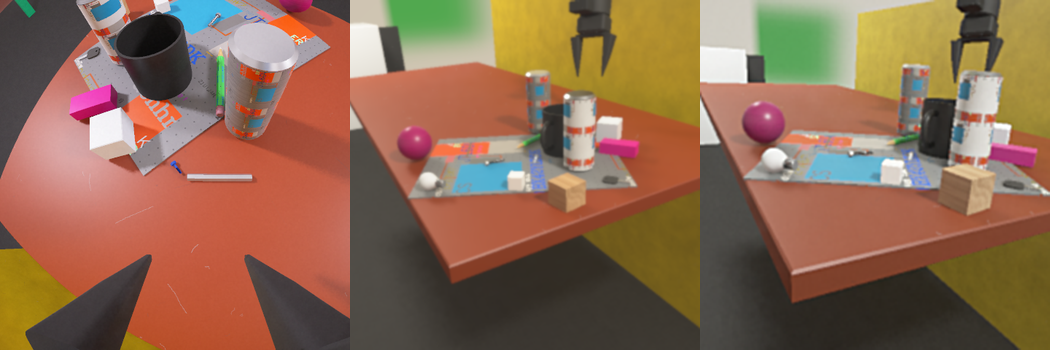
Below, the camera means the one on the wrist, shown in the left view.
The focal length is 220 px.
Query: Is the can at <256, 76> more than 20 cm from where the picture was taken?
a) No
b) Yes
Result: a)
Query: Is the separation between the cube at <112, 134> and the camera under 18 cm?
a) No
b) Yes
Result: a)
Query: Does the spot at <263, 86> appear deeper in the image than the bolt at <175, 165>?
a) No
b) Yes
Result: a)
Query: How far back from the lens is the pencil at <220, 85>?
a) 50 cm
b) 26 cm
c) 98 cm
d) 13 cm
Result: b)
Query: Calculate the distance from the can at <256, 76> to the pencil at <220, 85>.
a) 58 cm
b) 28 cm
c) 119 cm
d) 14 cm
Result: d)
